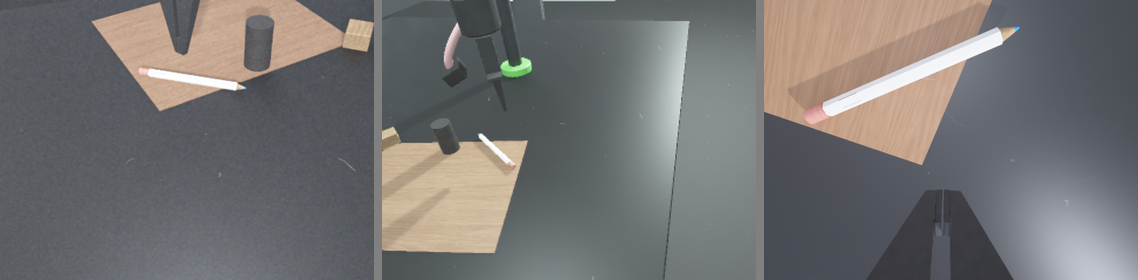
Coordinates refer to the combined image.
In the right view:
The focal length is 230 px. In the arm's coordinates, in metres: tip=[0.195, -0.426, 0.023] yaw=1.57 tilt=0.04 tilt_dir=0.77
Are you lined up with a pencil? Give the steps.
Pencil: pixel (909, 74)
Going straight down, the gripper lands at: (942, 130)
Offset right in the picture ≈ -0.020 m
Offset up in the picture ≈ 0.041 m
Picture right, in the arm's axes = (cos(yaw), sin(yaw)) = (cos(1.57), sin(1.57)) = (0.001, 1.000)
Picture up, in the arm's axes = (-sin(yaw), cos(yaw)) = (-1.000, 0.001)
Move = offset right × picture right + offset up × picture up = -0.020 × (0.001, 1.000) + 0.041 × (-1.000, 0.001) = (-0.041, -0.020) m
Goal = tip + move = (0.195, -0.426) + (-0.041, -0.020) = (0.154, -0.446) m
Length of the move = √((-0.041)² + (-0.020)²) = 0.046 m
Lined up (within 0.02 m)? 0.046 ≥ 0.02, so no
